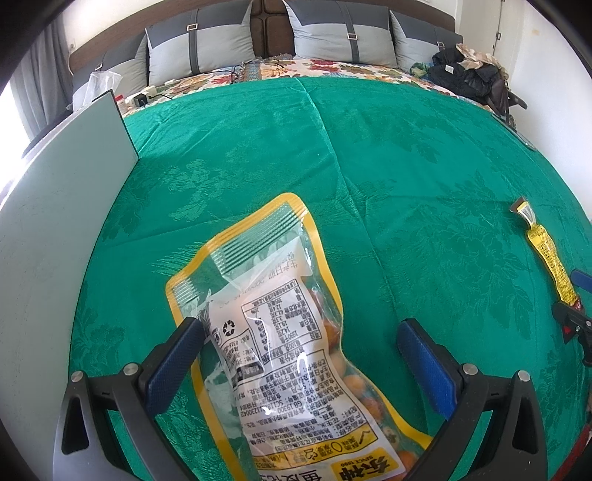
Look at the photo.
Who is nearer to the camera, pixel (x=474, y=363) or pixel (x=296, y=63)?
pixel (x=474, y=363)
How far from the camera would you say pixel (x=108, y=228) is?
about 0.154m
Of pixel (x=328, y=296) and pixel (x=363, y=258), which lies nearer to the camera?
pixel (x=328, y=296)
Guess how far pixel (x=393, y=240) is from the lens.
about 0.142m
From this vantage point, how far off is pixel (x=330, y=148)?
about 0.200m
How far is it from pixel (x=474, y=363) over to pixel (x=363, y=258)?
about 0.100m
